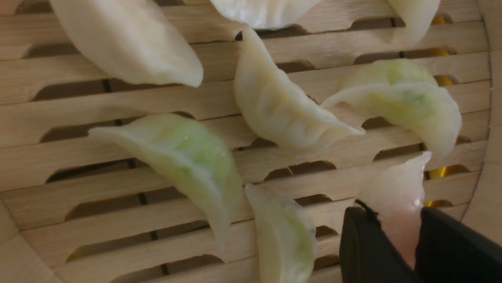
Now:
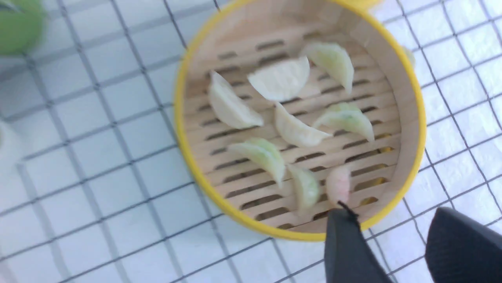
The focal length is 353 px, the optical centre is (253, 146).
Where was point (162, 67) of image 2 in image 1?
out of view
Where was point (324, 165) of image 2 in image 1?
[328, 193]
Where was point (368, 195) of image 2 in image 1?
hidden
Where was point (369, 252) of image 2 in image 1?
on the gripper
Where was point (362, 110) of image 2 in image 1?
[431, 83]
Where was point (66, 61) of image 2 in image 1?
out of view
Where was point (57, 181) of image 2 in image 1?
out of view
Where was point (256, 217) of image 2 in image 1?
out of view
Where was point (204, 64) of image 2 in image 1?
out of view
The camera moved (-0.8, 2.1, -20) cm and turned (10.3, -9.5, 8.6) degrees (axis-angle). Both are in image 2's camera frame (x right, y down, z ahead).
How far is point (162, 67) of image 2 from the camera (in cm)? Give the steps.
In image 1: out of view, so can't triangulate
Depth ≈ 36.5 cm
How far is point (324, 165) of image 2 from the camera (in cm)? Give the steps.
In image 1: (328, 193)
Lens distortion: small
With the camera's turn undone = (328, 193) rotated by (-10.3, 9.5, -8.6) degrees = (408, 246)
Disparity in x = 408 − 324 = 84 px
Pixels from centre = 408 − 253 = 155 px
Depth = (focal length × move right − pixels from centre × move ahead) / disparity = (353 × (-0.8) − 155 × (-20)) / 84 = (-282.4 − (-3100)) / 84 = 2817.6 / 84 = 33.5 cm
